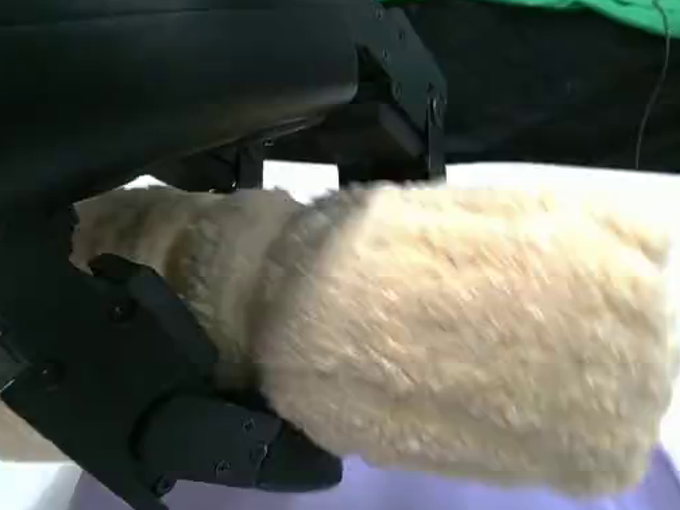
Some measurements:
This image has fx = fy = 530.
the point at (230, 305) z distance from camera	99mm
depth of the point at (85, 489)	174mm
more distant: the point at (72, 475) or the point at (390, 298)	The point at (72, 475)
